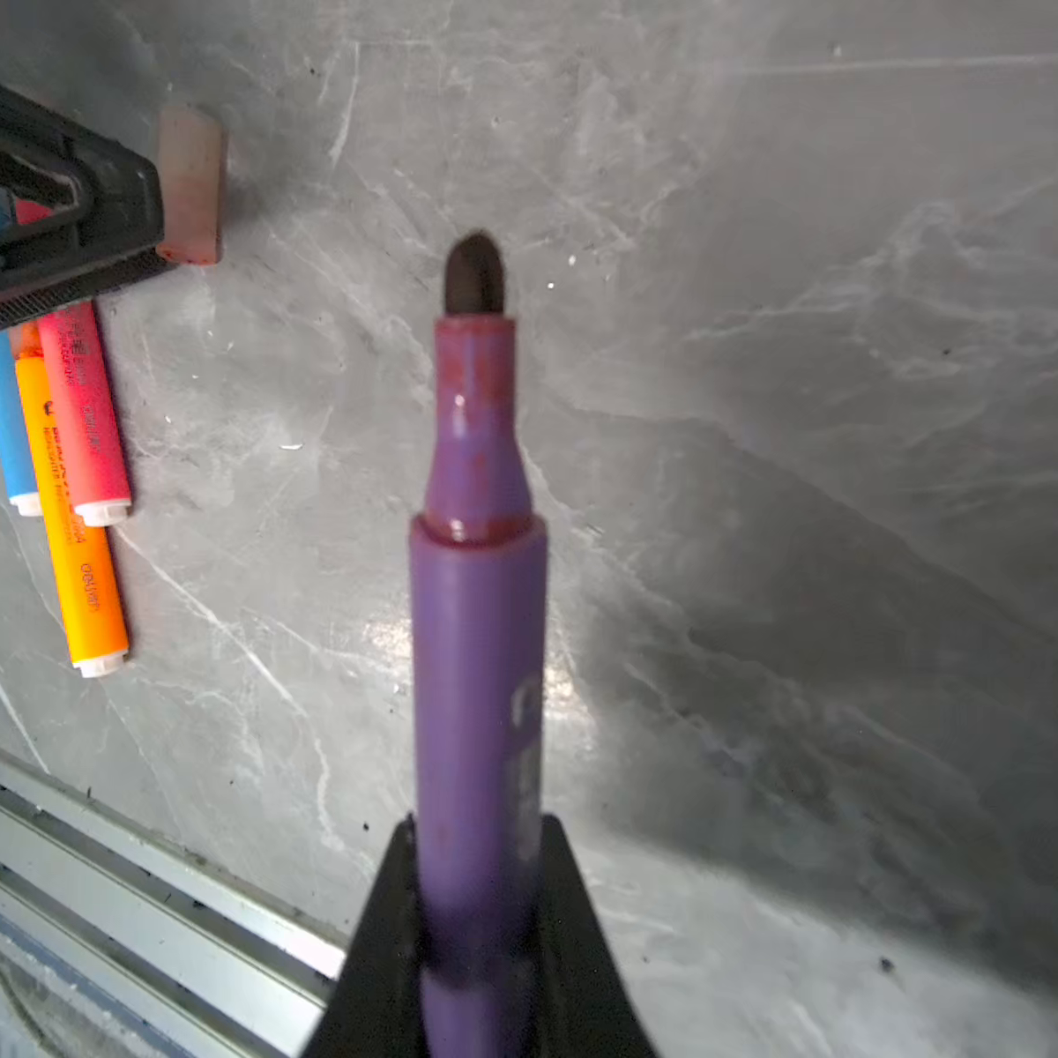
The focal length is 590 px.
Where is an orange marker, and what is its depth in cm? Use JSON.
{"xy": [88, 592], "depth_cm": 18.8}
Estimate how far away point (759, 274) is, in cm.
11.6
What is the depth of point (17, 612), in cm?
22.4
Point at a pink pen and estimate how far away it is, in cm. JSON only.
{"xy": [100, 490], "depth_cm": 18.2}
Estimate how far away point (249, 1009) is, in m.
0.18
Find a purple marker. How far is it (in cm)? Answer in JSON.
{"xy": [475, 534], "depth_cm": 5.7}
